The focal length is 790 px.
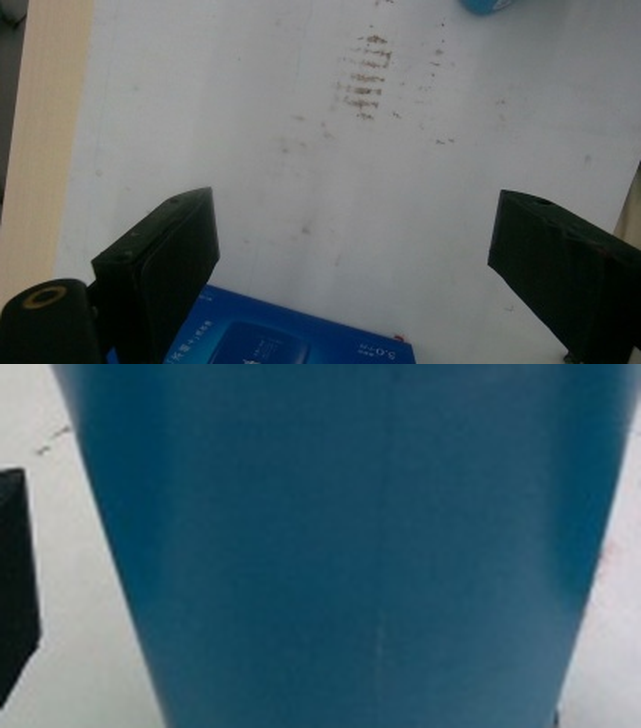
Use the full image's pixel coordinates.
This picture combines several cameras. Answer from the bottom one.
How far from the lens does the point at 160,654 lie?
66mm

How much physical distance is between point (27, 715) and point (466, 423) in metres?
0.177

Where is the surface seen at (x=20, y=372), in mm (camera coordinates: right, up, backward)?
(-109, 62, -273)

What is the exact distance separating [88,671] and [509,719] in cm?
14.9

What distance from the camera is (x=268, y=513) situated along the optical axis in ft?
0.153

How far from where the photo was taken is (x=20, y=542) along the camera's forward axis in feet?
0.293

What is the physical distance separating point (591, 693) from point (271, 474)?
0.557ft

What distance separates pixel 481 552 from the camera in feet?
0.169

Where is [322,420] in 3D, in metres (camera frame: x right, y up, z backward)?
(0.000, 0.007, -0.040)

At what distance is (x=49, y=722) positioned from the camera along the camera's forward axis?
0.191 metres

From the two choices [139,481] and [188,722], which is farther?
[188,722]

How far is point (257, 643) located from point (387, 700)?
0.012 meters

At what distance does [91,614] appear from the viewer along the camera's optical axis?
0.210 metres

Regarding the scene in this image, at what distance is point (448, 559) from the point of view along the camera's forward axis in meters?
0.051

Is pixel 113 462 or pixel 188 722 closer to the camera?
pixel 113 462

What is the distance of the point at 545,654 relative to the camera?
68mm

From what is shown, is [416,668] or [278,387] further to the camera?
[416,668]

